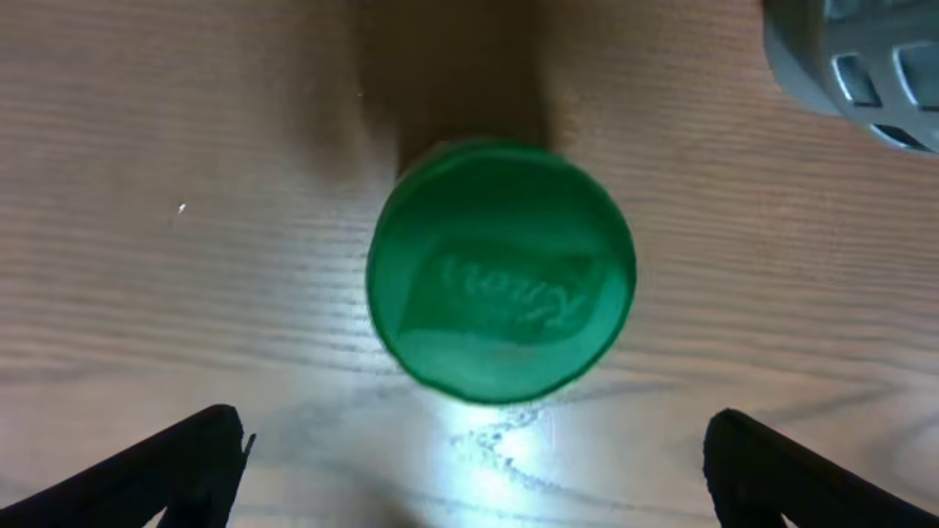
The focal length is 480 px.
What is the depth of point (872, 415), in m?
0.238
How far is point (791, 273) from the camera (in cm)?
21.2
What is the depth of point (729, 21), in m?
0.181
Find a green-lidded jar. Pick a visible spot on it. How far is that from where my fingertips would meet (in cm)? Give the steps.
Where the fingertips would meet: at (468, 433), depth ≈ 9.5 cm
Green-lidded jar: at (501, 276), depth ≈ 11.4 cm
Ahead = object depth - fingertip depth = 11.4 - 9.5 = 1.9 cm
Right of the fingertips ≈ 0.8 cm
Down from the fingertips ≈ -3.1 cm
Straight-line distance = √(ahead² + right² + down²) = √(1.9² + 0.8² + (-3.1)²) = 3.7 cm
